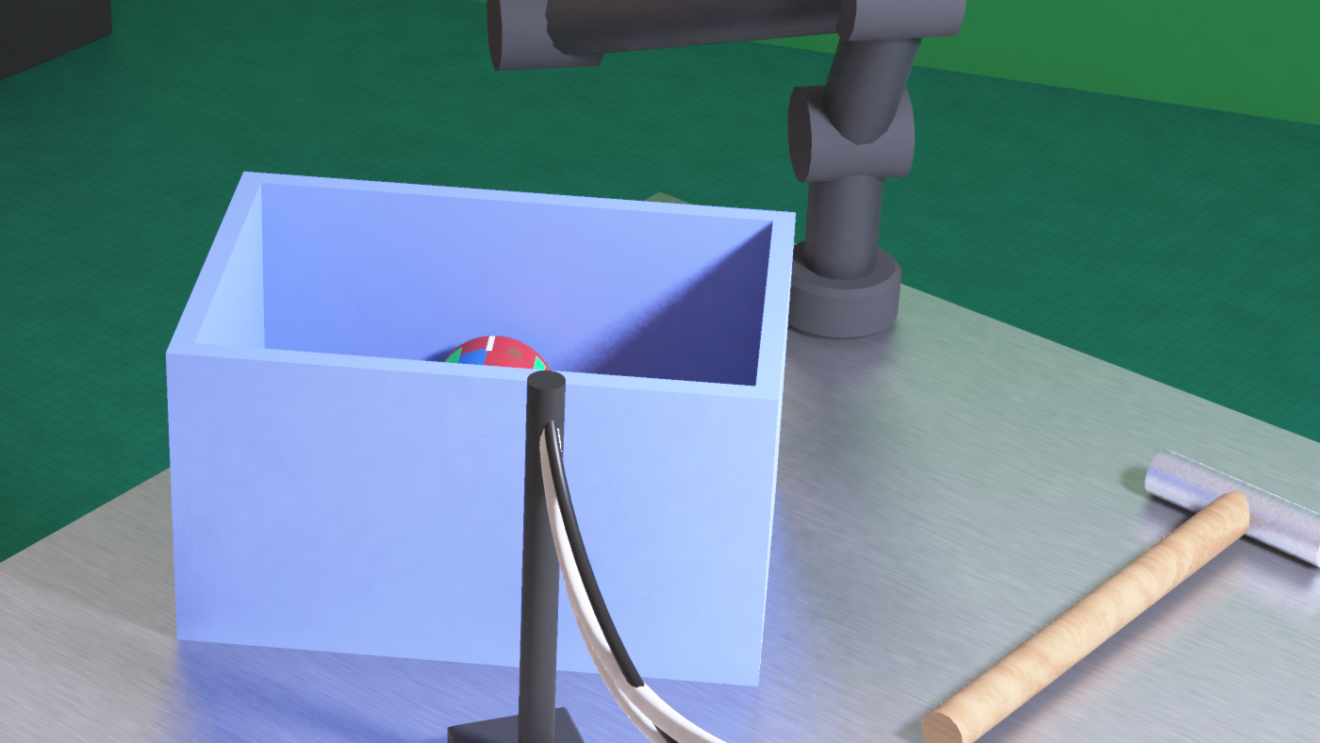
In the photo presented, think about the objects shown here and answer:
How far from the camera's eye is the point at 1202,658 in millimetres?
1676

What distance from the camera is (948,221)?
4.06m

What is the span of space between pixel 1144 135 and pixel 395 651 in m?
2.81

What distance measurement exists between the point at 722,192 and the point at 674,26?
2225 millimetres

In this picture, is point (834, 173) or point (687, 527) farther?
point (834, 173)

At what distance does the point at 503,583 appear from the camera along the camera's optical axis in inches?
63.70

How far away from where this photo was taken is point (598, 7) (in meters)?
1.91

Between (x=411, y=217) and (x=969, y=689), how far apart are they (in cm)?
39.9

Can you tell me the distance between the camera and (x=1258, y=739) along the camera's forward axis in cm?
161.6

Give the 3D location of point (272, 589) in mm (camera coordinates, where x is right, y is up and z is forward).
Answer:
(-197, -111, 1631)

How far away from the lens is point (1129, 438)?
186.6 centimetres

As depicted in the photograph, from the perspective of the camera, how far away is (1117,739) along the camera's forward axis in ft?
5.29

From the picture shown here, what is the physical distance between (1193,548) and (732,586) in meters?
0.28

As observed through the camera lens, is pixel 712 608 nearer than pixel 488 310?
Yes

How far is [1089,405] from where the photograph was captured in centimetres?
189.7

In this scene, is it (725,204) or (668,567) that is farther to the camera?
(725,204)

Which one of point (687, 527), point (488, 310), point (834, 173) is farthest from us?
point (834, 173)

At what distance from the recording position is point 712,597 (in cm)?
161.2

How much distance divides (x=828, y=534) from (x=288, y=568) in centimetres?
31.4

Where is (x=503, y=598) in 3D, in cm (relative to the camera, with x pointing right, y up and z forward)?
(-7.9, -11.5, 162.3)

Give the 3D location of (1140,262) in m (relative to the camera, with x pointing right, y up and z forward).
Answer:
(0.597, 0.135, 3.983)

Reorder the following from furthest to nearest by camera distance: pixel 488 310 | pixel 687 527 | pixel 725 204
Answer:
pixel 725 204 > pixel 488 310 > pixel 687 527

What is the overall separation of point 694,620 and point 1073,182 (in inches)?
103.44
